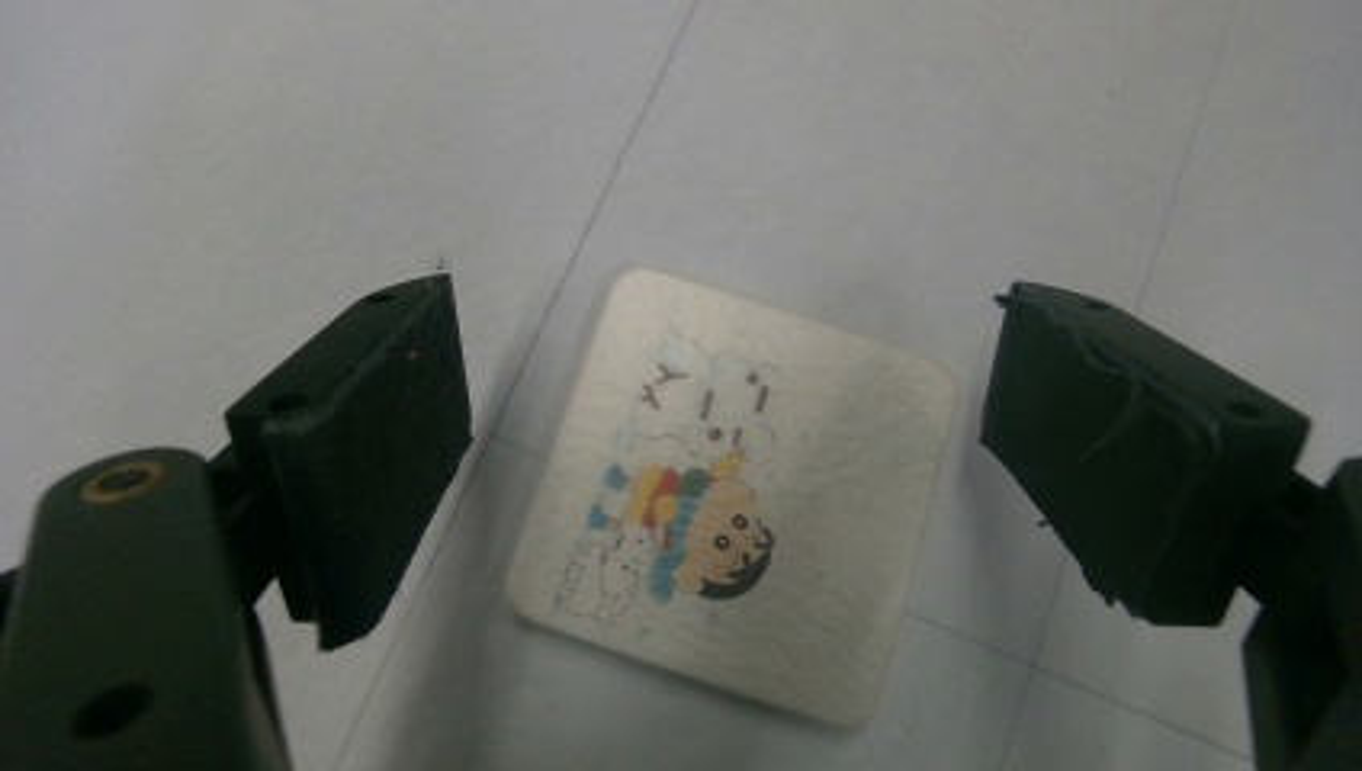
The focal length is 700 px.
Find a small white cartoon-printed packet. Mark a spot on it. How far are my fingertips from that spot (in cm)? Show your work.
Where the fingertips would meet: at (712, 355), depth ~ 10.8 cm
Small white cartoon-printed packet: at (724, 525), depth ~ 10.5 cm
Ahead = object depth - fingertip depth = 10.5 - 10.8 = -0.3 cm
Right of the fingertips ~ 0.2 cm
Down from the fingertips ~ 2.6 cm
Distance = sqrt(ahead**2 + right**2 + down**2) = sqrt((-0.3)**2 + 0.2**2 + 2.6**2) = 2.6 cm
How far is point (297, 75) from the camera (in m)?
0.125
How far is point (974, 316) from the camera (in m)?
0.117
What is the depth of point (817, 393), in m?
0.109
